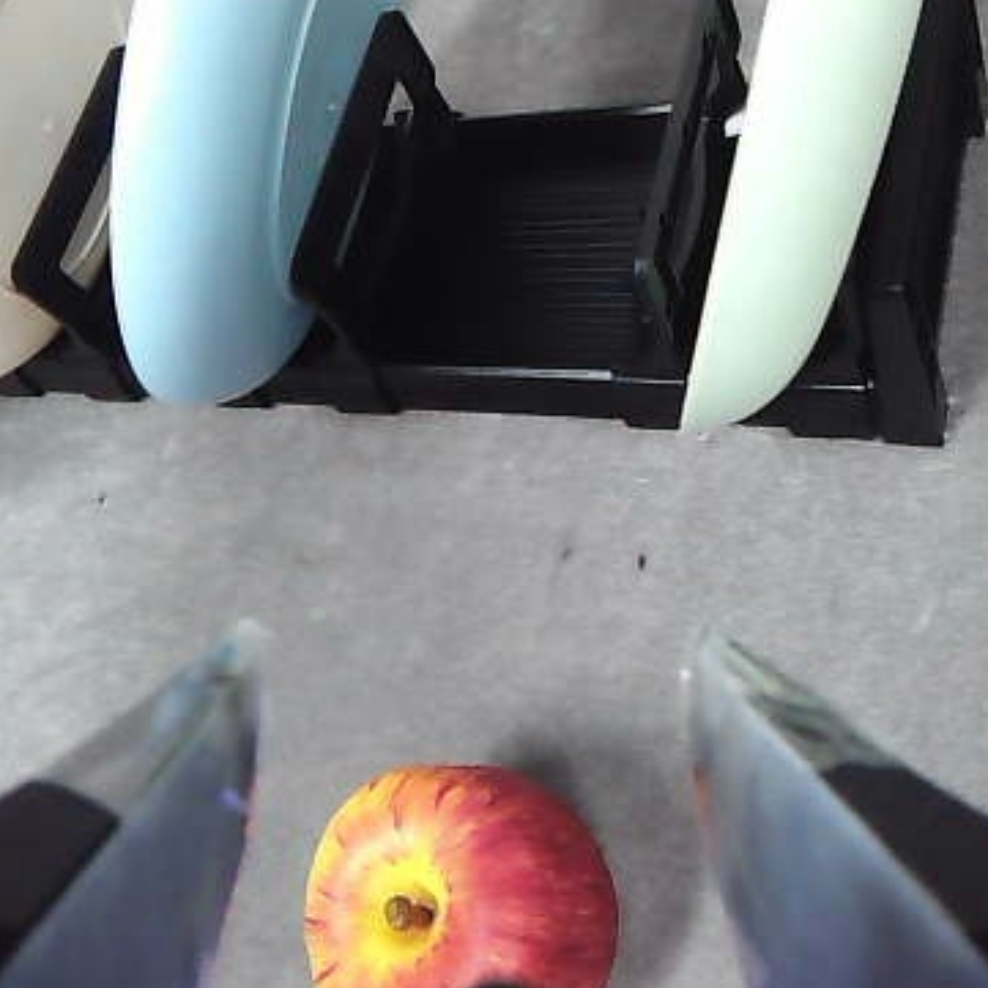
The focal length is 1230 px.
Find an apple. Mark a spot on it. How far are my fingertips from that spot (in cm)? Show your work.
Where the fingertips would meet: at (477, 667), depth: about 13.4 cm
Apple: at (461, 899), depth: about 27.1 cm
Forward = object depth - fingertip depth = 27.1 - 13.4 = 13.7 cm
Right of the fingertips: about -0.4 cm
Down from the fingertips: about 7.7 cm
Distance = sqrt(forward^2 + right^2 + down^2) = sqrt(13.7^2 + (-0.4)^2 + 7.7^2) = 15.7 cm
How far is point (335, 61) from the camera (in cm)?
35.6
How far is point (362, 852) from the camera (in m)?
0.285
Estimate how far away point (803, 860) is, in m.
0.101
